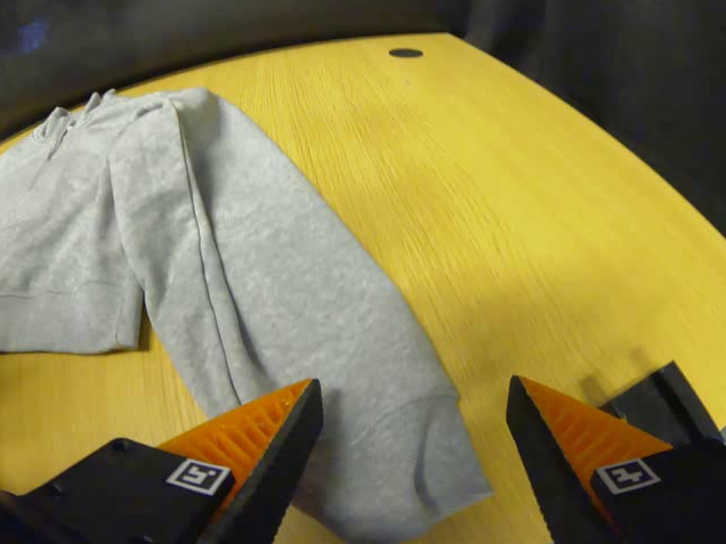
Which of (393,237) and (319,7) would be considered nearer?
(393,237)

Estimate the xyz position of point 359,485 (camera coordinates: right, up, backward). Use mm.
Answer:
(-7, -113, -145)

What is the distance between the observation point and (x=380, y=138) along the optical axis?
32.1 centimetres

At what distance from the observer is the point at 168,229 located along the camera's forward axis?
0.236 m

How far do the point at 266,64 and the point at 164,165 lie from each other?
0.386m

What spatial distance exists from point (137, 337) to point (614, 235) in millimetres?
349

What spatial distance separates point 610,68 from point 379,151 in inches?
23.71

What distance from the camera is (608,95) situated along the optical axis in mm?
535

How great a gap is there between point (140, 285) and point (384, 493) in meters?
0.203

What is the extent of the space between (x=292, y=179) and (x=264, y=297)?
113mm

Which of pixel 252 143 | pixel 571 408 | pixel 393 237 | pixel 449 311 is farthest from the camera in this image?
pixel 252 143

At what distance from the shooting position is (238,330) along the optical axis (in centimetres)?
20.0

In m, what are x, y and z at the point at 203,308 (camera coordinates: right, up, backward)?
(-0.098, -0.027, -0.210)

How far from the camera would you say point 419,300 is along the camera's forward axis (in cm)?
21.2

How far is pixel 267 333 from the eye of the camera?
202 millimetres

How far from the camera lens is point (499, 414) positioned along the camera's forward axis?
0.545 feet

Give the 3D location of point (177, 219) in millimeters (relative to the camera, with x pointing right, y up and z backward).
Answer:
(-136, 38, -240)

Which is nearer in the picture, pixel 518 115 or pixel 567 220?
pixel 567 220

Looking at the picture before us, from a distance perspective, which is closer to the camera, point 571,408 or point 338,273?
point 571,408

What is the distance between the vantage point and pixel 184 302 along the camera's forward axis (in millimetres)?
213

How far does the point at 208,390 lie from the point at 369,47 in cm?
61.8

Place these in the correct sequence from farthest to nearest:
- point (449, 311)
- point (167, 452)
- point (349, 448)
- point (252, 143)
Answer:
point (252, 143) → point (449, 311) → point (349, 448) → point (167, 452)

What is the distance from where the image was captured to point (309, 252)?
0.232m
